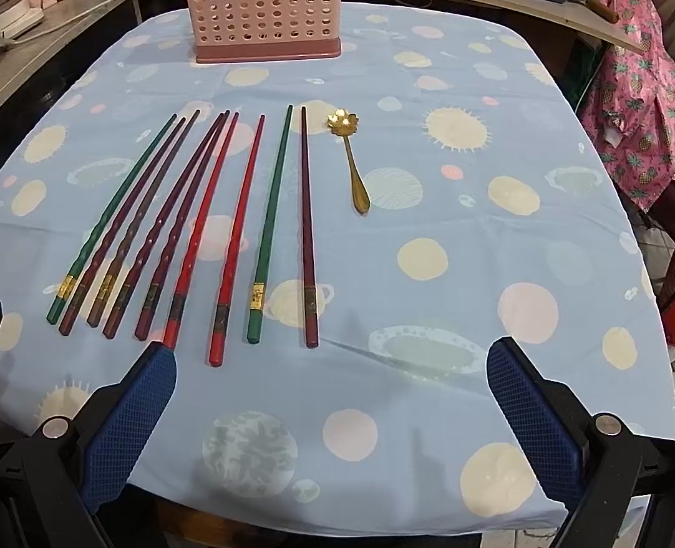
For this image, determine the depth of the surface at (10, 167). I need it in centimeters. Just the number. 31.6
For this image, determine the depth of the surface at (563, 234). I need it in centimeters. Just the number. 27.6
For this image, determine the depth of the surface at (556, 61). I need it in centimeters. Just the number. 72.7
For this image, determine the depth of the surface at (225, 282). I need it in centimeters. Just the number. 24.6
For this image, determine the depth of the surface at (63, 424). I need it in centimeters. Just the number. 6.6
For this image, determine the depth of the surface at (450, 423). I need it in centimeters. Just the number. 20.4
